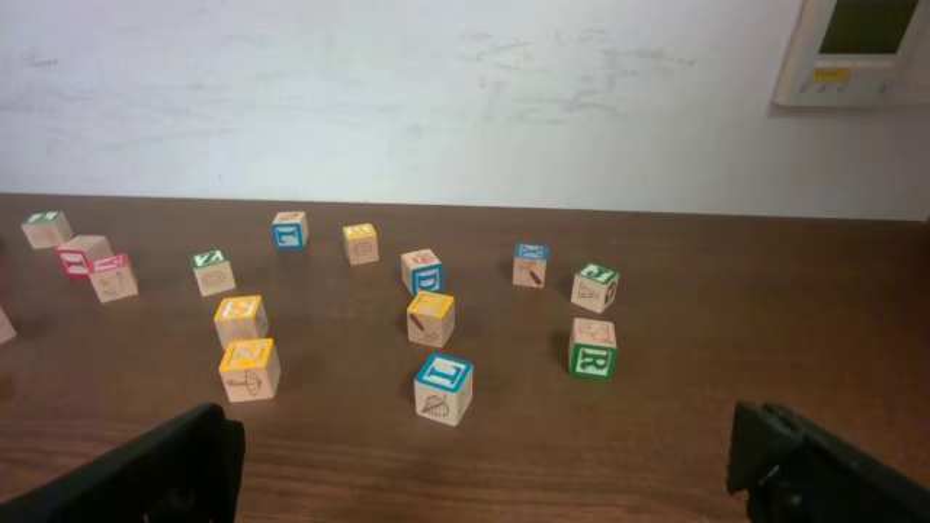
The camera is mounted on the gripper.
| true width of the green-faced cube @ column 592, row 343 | 3 cm |
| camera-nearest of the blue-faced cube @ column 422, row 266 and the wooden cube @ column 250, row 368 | the wooden cube |
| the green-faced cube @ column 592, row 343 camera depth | 34 cm |
